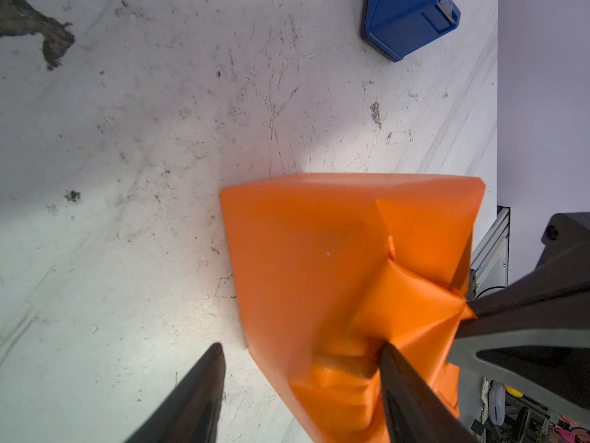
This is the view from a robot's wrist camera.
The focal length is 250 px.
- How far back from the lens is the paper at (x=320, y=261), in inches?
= 4.0
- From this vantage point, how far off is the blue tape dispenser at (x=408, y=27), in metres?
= 0.210
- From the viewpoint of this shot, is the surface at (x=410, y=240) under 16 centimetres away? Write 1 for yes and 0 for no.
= 1
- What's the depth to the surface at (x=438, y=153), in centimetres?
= 35.1
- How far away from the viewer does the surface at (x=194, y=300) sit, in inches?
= 7.2
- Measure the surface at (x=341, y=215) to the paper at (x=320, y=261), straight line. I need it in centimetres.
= 2.1
